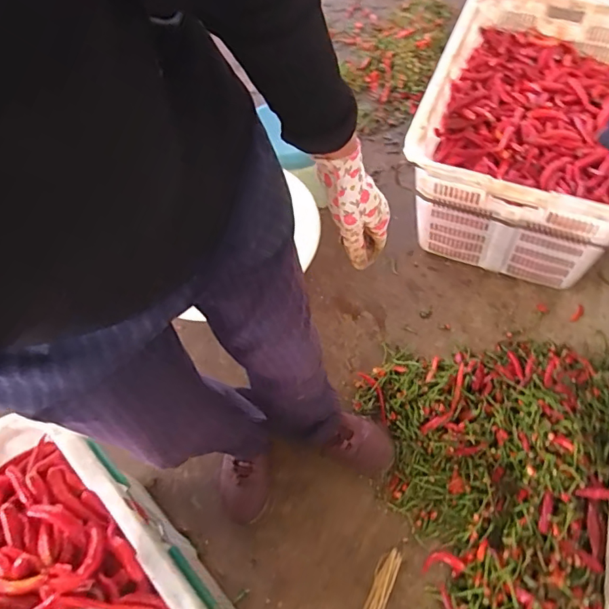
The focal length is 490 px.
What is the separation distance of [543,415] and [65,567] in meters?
0.807

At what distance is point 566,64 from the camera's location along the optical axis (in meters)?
1.110

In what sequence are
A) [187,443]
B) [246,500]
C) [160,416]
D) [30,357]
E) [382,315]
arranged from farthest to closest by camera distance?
[382,315]
[246,500]
[187,443]
[160,416]
[30,357]

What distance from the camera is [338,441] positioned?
96.2 cm

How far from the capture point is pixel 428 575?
0.906 metres

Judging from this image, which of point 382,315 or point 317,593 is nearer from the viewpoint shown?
point 317,593

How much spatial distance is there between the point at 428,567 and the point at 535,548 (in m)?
0.195

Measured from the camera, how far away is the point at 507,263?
1107mm

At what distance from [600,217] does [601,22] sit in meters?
0.683

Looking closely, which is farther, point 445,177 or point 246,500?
point 246,500

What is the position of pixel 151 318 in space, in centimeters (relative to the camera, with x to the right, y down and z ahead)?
(-13.8, 1.0, 47.9)

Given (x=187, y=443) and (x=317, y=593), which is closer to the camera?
(x=187, y=443)

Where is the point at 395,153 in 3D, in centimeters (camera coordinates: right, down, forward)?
(27.5, -45.5, 139.4)

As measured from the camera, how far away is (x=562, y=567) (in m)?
0.829

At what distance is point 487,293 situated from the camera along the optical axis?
114.6cm

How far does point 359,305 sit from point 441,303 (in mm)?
199

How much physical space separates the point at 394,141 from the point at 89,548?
3.973 ft

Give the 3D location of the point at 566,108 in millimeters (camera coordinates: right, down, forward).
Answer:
(618, -463, 1034)

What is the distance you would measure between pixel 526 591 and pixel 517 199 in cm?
68.0

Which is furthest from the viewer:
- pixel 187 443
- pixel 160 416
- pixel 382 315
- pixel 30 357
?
pixel 382 315

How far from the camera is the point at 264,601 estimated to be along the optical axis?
944 mm

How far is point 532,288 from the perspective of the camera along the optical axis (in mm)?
1126

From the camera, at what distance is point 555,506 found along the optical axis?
87.0 cm
